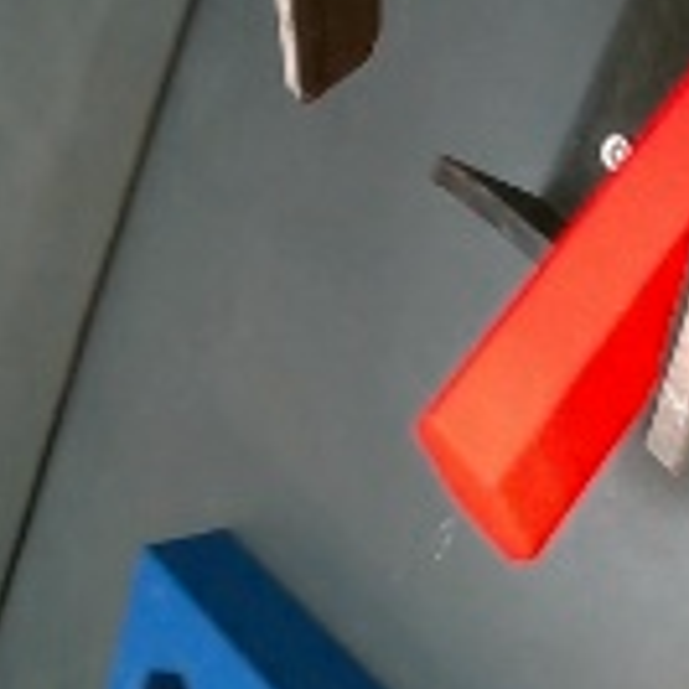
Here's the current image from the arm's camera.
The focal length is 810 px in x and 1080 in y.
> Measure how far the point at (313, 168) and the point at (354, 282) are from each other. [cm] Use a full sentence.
Taking depth into account, the point at (313, 168) and the point at (354, 282) are 4.7 cm apart.
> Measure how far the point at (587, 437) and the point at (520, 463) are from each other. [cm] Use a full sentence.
Taking depth into account, the point at (587, 437) and the point at (520, 463) are 2.0 cm apart.
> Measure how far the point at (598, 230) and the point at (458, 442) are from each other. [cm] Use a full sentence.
Taking depth into account, the point at (598, 230) and the point at (458, 442) are 5.5 cm apart.
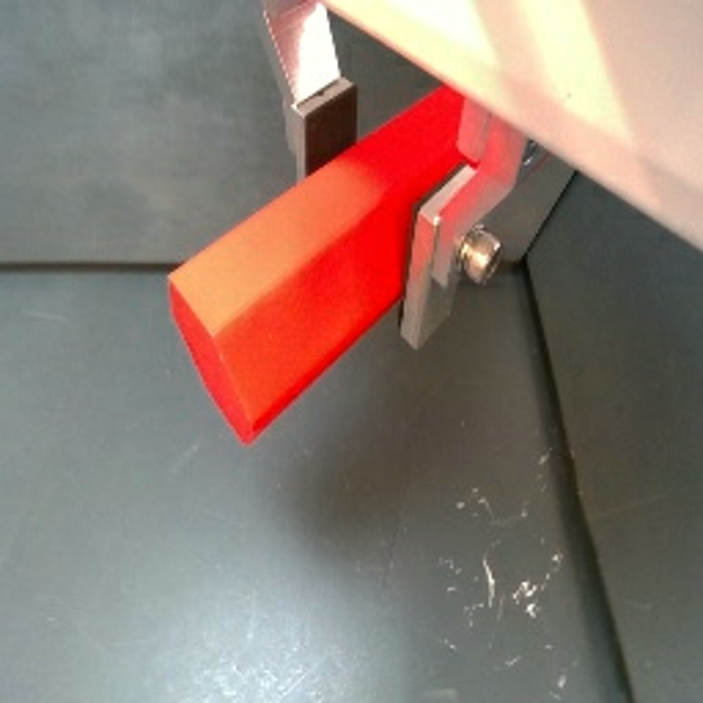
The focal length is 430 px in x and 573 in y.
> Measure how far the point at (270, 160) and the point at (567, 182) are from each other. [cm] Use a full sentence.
Taking depth into account, the point at (270, 160) and the point at (567, 182) are 16.5 cm apart.
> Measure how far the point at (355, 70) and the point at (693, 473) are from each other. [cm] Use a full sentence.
Taking depth into account, the point at (355, 70) and the point at (693, 473) are 20.5 cm apart.
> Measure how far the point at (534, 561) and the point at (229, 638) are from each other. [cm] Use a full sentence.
Taking depth into account, the point at (534, 561) and the point at (229, 638) are 12.4 cm apart.
